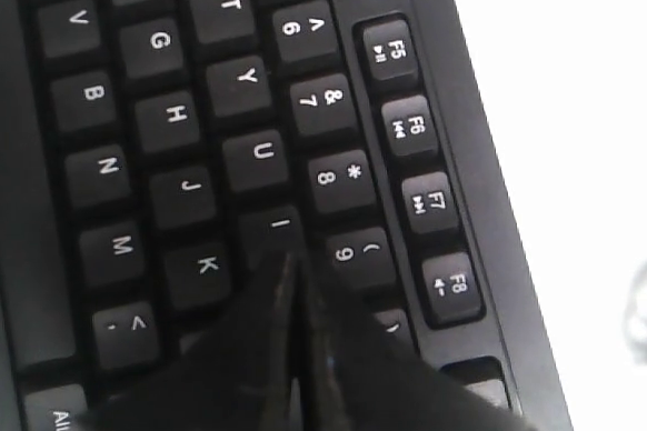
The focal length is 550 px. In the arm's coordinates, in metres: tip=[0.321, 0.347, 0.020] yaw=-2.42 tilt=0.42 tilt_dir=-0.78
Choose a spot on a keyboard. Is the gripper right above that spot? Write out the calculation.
Keyboard: pixel (198, 96)
Spot straight below the gripper: (297, 308)
Gap right in the picture ≈ -0.026 m
Gap up in the picture ≈ 0.052 m
Picture right, in the arm's axes = (cos(yaw), sin(yaw)) = (cos(-2.42), sin(-2.42)) = (-0.751, -0.661)
Picture up, in the arm's axes = (-sin(yaw), cos(yaw)) = (0.661, -0.751)
Move = gap right × picture right + gap up × picture up = -0.026 × (-0.751, -0.661) + 0.052 × (0.661, -0.751) = (0.054, -0.022) m
Goal = tip + move = (0.321, 0.347) + (0.054, -0.022) = (0.375, 0.325) m
Distance to move = √(0.054² + (-0.022)²) = 0.058 m
Lined up (within 0.02 m)? 0.058 ≥ 0.02, so no
